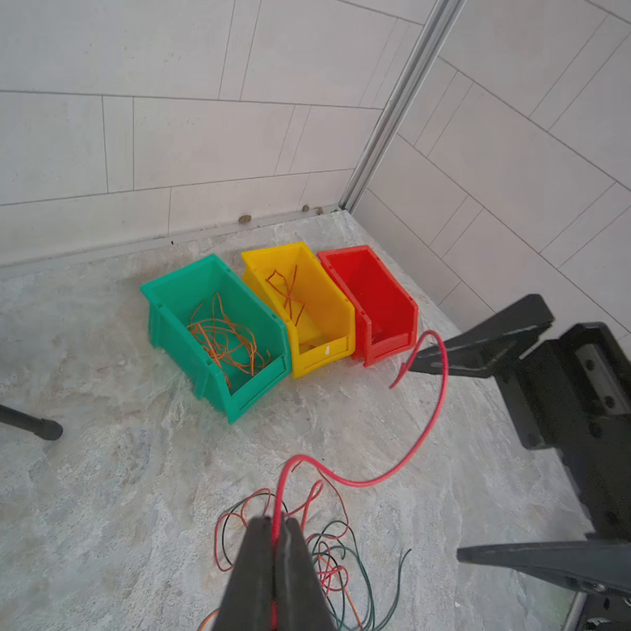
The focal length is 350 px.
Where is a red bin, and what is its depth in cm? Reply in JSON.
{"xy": [384, 305], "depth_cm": 59.7}
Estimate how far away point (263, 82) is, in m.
0.519
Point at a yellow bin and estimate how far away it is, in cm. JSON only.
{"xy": [314, 309], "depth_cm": 56.3}
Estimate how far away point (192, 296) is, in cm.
48.1
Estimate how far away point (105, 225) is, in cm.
53.0
